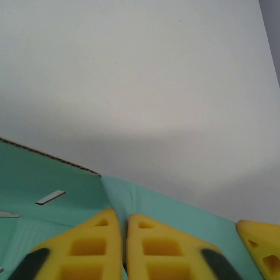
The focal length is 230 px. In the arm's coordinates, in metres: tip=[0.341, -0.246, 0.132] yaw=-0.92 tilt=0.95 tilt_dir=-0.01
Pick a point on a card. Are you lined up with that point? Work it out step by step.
Card: at (11, 192)
Going straight down, the gripper lands at: (38, 211)
Error right in the image ≈ -0.023 m
Error up in the image ≈ 0.013 m
Image right, in the arm's axes = (cos(yaw), sin(yaw)) = (cos(-0.92), sin(-0.92)) = (0.606, -0.796)
Image up, in the arm's axes = (-sin(yaw), cos(yaw)) = (0.796, 0.606)
Move = error right * image right + error up * image up = -0.023 * (0.606, -0.796) + 0.013 * (0.796, 0.606) = (-0.004, 0.026) m
Goal = tip + move = (0.341, -0.246) + (-0.004, 0.026) = (0.337, -0.220) m
Distance to move = sqrt((-0.004)^2 + 0.026^2) = 0.026 m
Lined up (within 0.02 m)? 0.026 >= 0.02, so no
